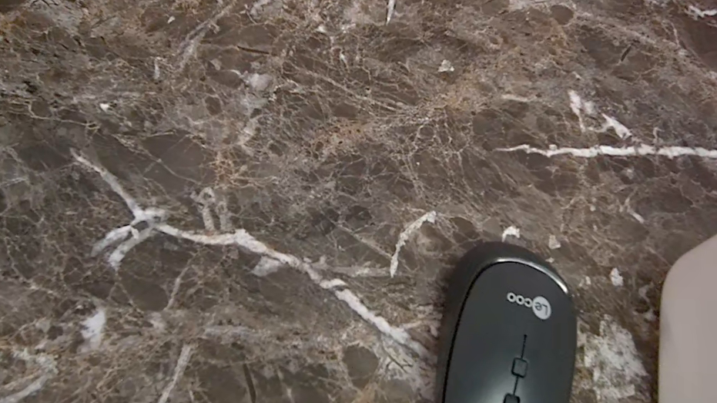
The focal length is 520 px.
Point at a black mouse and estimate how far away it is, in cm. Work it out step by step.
Location: (505, 366)
Opposite edges: (440, 357), (573, 368)
Span in the image = sqrt((573 - 440)^2 + (368 - 357)^2) = 133 px
Actual span: about 5.7 cm
Depth = focal length * actual span / span in the image = 520 * 5.7 / 133 = 22.3 cm
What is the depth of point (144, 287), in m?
0.226
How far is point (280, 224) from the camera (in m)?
0.250
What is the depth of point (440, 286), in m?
0.254
